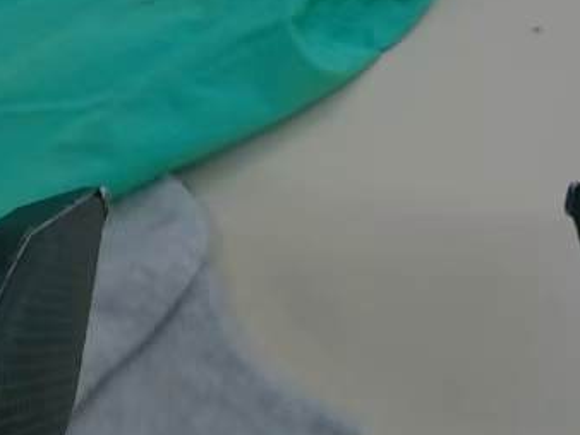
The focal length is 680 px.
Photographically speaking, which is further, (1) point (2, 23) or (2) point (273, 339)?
(1) point (2, 23)

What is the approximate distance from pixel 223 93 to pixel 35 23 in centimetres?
12.1

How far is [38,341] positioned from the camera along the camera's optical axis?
72mm

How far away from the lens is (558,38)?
241 mm

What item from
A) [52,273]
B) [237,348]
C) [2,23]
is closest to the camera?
[52,273]

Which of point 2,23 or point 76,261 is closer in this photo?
point 76,261

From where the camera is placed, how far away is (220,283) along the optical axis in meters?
0.200

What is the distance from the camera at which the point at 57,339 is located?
0.078 metres

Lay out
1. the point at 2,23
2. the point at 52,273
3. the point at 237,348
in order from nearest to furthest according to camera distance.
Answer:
the point at 52,273 < the point at 237,348 < the point at 2,23

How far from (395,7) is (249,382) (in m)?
0.160

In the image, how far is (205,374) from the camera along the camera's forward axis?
0.183m

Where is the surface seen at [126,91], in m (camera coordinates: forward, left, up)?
(0.251, 0.062, 0.048)

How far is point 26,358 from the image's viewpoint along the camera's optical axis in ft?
0.228

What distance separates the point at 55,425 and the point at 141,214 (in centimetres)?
14.8

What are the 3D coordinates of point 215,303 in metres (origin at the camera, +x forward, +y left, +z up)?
(0.196, 0.022, -0.024)

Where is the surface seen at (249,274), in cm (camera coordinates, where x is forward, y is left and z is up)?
(20.2, 1.2, -1.7)

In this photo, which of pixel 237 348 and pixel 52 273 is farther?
pixel 237 348

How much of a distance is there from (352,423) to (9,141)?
0.167 metres

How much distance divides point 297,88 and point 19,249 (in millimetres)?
179

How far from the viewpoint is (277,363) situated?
0.182m

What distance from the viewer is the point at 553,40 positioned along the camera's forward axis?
0.241m

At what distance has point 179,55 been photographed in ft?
0.833

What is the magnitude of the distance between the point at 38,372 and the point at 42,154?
189 millimetres
